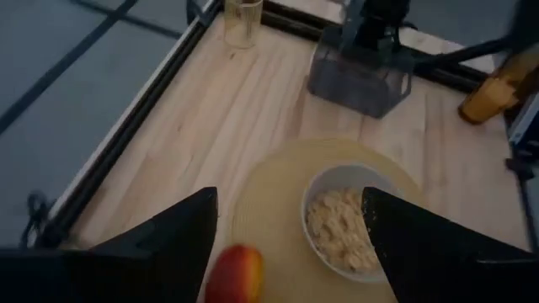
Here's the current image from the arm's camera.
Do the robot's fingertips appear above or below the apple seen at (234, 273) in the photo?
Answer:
above
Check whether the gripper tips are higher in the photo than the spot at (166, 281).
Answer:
yes
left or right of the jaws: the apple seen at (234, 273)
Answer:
left
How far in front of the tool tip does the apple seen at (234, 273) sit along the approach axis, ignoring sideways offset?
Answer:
15.7 cm
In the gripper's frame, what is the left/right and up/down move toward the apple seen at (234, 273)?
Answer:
5.4 cm to the left and 18.8 cm down
